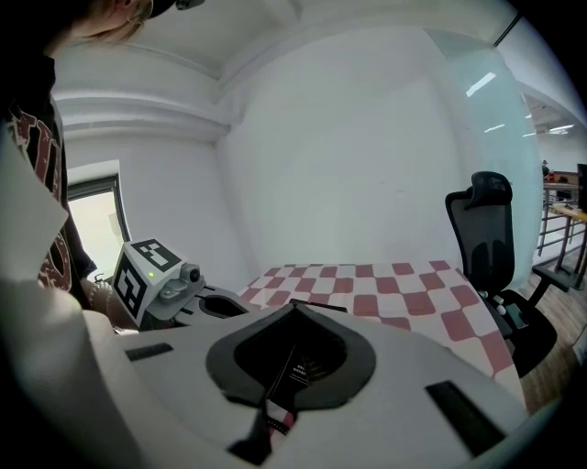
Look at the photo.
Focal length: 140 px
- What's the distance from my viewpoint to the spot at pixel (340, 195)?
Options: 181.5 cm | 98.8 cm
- 98.8 cm
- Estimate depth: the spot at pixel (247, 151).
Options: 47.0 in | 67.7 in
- 47.0 in
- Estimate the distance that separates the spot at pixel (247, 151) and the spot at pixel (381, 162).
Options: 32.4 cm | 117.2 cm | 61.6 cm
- 117.2 cm
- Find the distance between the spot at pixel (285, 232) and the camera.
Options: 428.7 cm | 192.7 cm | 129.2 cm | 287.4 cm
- 129.2 cm
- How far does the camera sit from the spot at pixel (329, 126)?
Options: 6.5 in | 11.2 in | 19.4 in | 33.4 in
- 33.4 in
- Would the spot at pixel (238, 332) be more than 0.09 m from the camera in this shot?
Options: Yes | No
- No
